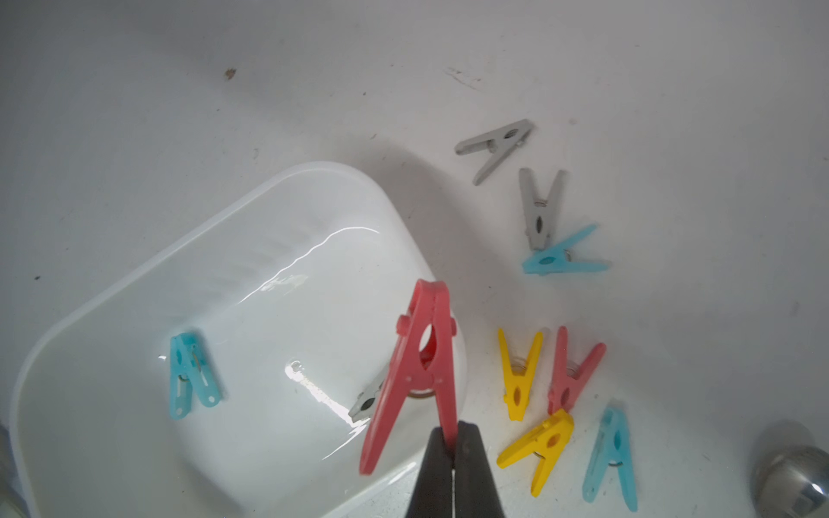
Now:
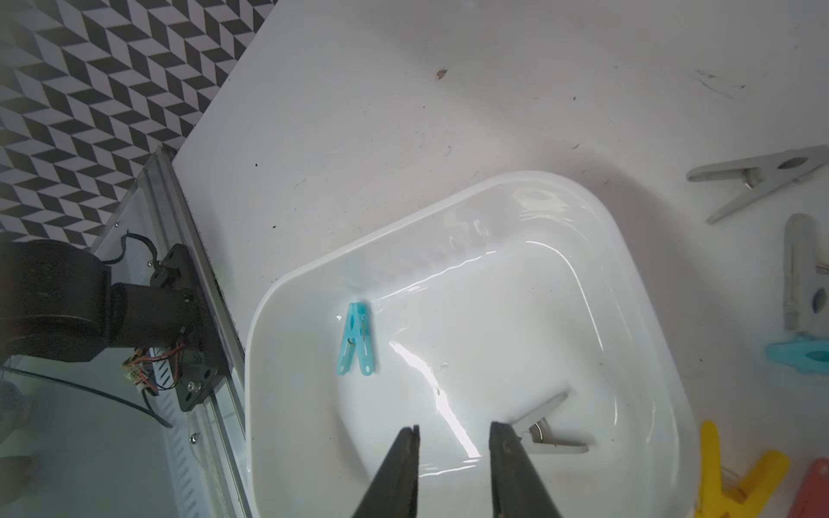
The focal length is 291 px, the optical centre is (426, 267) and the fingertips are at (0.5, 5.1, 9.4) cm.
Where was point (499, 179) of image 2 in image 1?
[288, 172]
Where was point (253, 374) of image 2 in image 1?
[28, 456]
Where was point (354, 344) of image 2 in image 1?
[188, 379]
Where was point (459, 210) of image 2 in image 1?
[263, 209]
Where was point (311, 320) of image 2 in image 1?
[122, 369]
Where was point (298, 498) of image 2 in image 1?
out of view
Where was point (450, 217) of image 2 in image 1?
[256, 218]
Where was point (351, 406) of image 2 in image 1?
[202, 446]
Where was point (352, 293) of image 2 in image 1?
[174, 325]
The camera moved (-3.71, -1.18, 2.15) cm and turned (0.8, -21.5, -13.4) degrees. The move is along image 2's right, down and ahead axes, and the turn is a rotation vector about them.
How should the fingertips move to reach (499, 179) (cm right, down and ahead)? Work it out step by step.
Match in image 1: (288, 172)
Lens distortion: small
With the camera's turn undone = (288, 172) rotated by (-0.8, 21.5, 13.4) degrees = (428, 169)
Shift in x = 428 - 499 = -71 px
Pixels from centre = 428 - 426 = 2 px
Depth = (focal length * move right - pixels from centre * move ahead) / shift = (291 * (-3.71) - 2 * 2.15) / (-71) = (-1079.61 - 4.3) / (-71) = -1083.91 / (-71) = 15.3 cm
Right of the camera: about 3.8 cm
Down from the camera: about -4.3 cm
Offset = (right, down, depth) - fingertips = (3.8, -4.3, 15.3) - (0.5, 5.1, 9.4) = (3.3, -9.4, 5.9) cm
Is that point where the fingertips would close? no
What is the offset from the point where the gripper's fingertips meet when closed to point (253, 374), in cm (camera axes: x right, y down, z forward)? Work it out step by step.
Match in image 1: (28, 456)
Lens distortion: small, but non-square pixels can throw off triangulation
Depth: about 20.1 cm
Right of the camera: about -12.1 cm
Down from the camera: about 6.9 cm
Offset = (right, down, depth) - fingertips = (-12.1, 6.9, 20.1) - (0.5, 5.1, 9.4) = (-12.6, 1.8, 10.7) cm
Is that point where the fingertips would close? no
